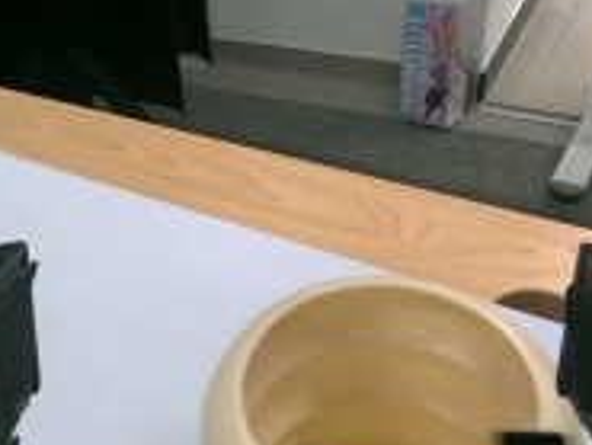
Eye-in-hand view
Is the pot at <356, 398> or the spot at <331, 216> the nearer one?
the pot at <356, 398>

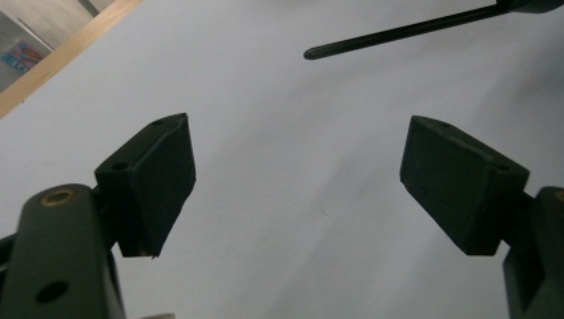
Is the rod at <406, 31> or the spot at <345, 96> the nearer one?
the rod at <406, 31>

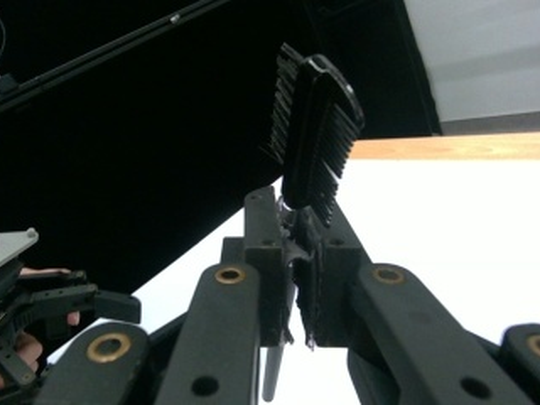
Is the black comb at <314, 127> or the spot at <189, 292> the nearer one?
the black comb at <314, 127>

